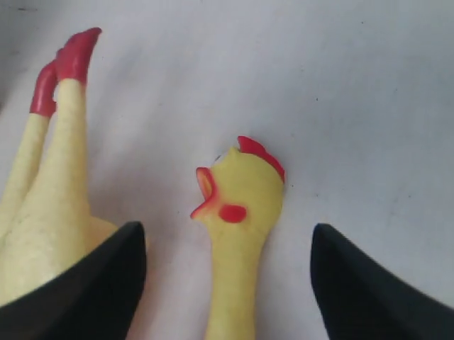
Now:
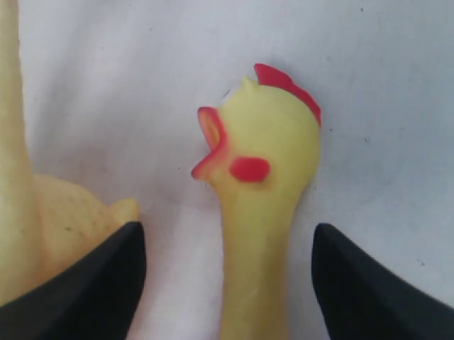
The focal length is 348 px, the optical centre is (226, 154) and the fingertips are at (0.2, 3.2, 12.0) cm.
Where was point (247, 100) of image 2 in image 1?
[233, 163]
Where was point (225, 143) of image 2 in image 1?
[216, 193]
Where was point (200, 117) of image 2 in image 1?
[197, 175]
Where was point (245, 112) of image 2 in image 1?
[230, 172]
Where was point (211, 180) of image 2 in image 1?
[205, 221]
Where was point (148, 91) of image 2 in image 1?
[156, 153]
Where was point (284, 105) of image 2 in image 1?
[259, 167]
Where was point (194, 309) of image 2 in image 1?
[185, 323]
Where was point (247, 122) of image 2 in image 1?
[232, 179]
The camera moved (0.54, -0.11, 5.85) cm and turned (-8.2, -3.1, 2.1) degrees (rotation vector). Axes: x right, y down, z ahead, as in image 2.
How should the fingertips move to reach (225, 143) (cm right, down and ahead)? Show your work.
Same point in image 1: (216, 193)
Lens distortion: small
With the camera's turn undone = (216, 193) rotated by (8.2, 3.1, -2.1) degrees = (235, 143)
Parallax in x = 235 - 225 = 10 px
Pixels from centre = 235 - 226 = 9 px
Depth = (focal length × move right - pixels from centre × move ahead) / parallax = (348 × 0.54 - 9 × 5.85) / 10 = (187.92 - 52.65) / 10 = 135.27 / 10 = 13.5 cm
Right of the camera = (x - centre x) × depth / focal length = (225 - 226) × 13.5 / 348 = 0.0 cm
Down from the camera = (y - centre y) × depth / focal length = (143 - 154) × 13.5 / 348 = -0.4 cm
Offset = (right, down, depth) - fingertips = (0.0, -0.4, 13.5) - (0.2, 3.2, 12.0) = (-0.2, -3.6, 1.5) cm
Between the fingers? no
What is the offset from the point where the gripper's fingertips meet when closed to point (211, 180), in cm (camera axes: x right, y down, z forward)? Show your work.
Same point in image 1: (205, 221)
Lens distortion: small
With the camera's turn undone = (205, 221) rotated by (8.2, 3.1, -2.1) degrees = (226, 171)
Parallax in x = 226 - 211 = 15 px
Pixels from centre = 226 - 226 = 0 px
Depth = (focal length × move right - pixels from centre × move ahead) / parallax = (348 × 0.54 - 0 × 5.85) / 15 = (187.92 - 0) / 15 = 187.92 / 15 = 12.5 cm
Right of the camera = (x - centre x) × depth / focal length = (211 - 226) × 12.5 / 348 = -0.5 cm
Down from the camera = (y - centre y) × depth / focal length = (180 - 154) × 12.5 / 348 = 0.9 cm
Offset = (right, down, depth) - fingertips = (-0.5, 0.9, 12.5) - (0.2, 3.2, 12.0) = (-0.7, -2.3, 0.5) cm
Between the fingers? no
